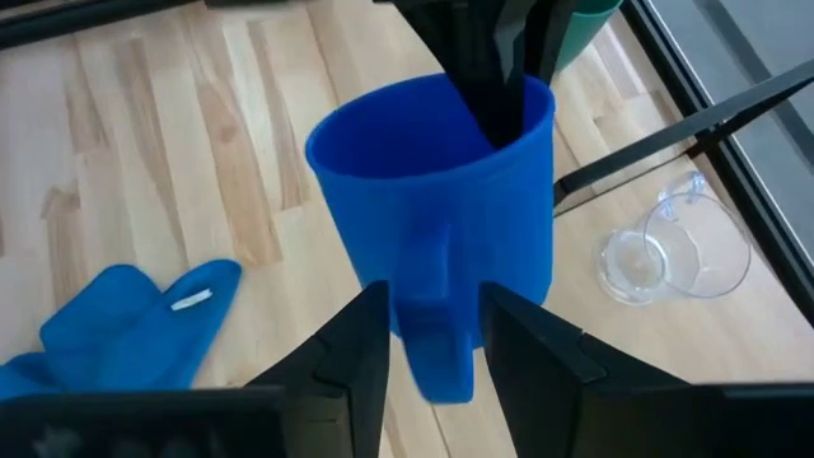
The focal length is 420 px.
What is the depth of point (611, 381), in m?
0.06
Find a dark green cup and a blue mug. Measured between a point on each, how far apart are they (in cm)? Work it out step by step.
Dark green cup: pixel (578, 36), depth ≈ 38.6 cm
Blue mug: pixel (439, 201), depth ≈ 11.2 cm
Difference in the image plane ≈ 23.1 cm
Depth difference = 38.6 - 11.2 = 27.4 cm
Straight-line distance = sqrt(difference in the image plane^2 + depth difference^2) = sqrt(23.1^2 + 27.4^2) = 35.8 cm
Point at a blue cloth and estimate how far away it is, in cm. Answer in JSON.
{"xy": [125, 345], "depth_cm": 35.1}
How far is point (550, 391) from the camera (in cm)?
7.0
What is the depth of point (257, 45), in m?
0.47
